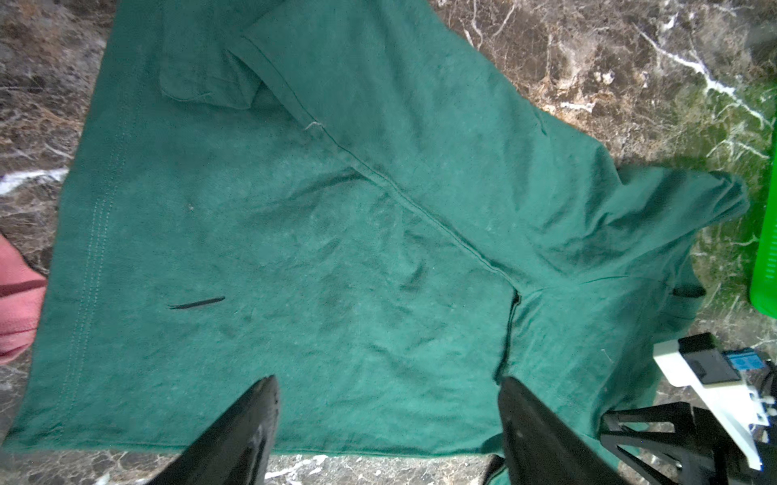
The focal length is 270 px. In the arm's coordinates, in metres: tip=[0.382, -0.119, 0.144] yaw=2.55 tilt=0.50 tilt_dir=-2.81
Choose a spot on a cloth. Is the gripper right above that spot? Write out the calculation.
Cloth: pixel (317, 169)
Spot straight below the gripper: (332, 292)
Error right in the image ≈ -0.010 m
Error up in the image ≈ 0.088 m
Image right, in the arm's axes = (cos(yaw), sin(yaw)) = (cos(2.55), sin(2.55)) = (-0.830, 0.558)
Image up, in the arm's axes = (-sin(yaw), cos(yaw)) = (-0.558, -0.830)
Move = error right × image right + error up × image up = -0.010 × (-0.830, 0.558) + 0.088 × (-0.558, -0.830) = (-0.041, -0.079) m
New position = tip + move = (0.382, -0.119) + (-0.041, -0.079) = (0.341, -0.198) m
Length of the move = √((-0.041)² + (-0.079)²) = 0.089 m
Lined up (within 0.02 m)? 0.089 ≥ 0.02, so no
